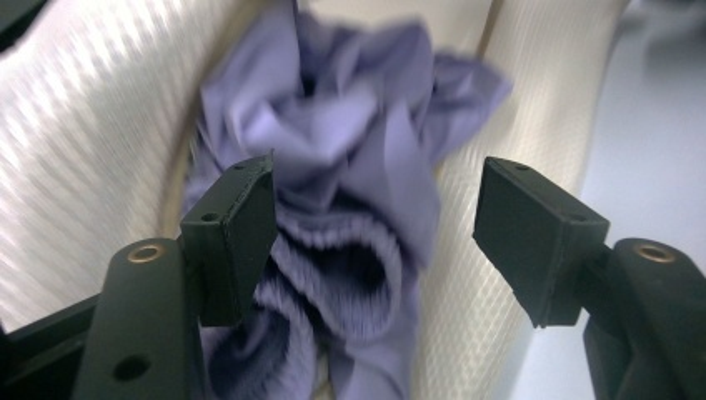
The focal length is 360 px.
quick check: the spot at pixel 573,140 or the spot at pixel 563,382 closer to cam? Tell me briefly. The spot at pixel 563,382, it seems.
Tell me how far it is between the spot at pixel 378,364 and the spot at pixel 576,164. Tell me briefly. Roughly 16.2 cm.
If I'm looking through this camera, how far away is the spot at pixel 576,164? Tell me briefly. Roughly 20.6 cm from the viewpoint.
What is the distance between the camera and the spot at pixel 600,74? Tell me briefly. 23.6 cm.
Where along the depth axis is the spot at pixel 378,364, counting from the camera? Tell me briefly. 13.1 cm.
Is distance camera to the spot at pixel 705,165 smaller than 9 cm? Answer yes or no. no
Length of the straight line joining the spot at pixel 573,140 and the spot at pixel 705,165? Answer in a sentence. It comes to 6.3 cm.
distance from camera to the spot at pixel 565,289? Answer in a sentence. That's 7.4 cm.
